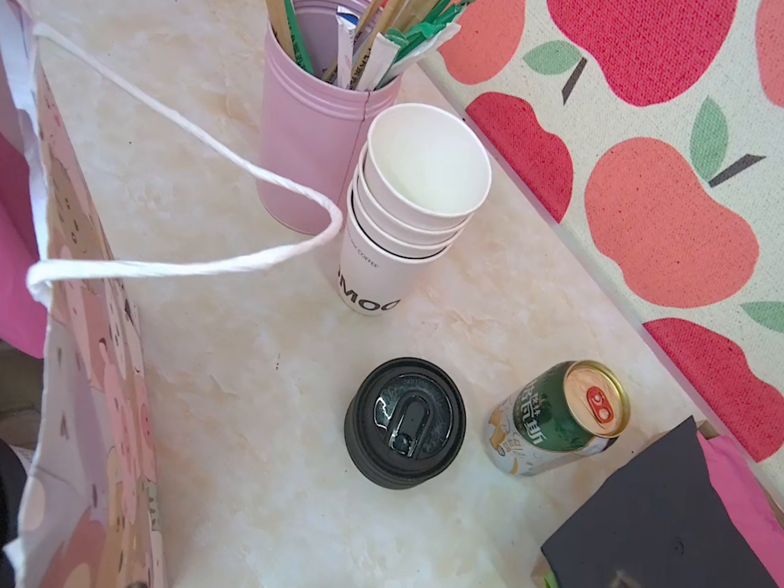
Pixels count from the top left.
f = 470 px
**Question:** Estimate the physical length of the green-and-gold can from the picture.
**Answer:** Estimated 11 cm.

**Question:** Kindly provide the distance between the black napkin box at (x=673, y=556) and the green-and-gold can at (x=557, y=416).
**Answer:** Best guess: 16 cm.

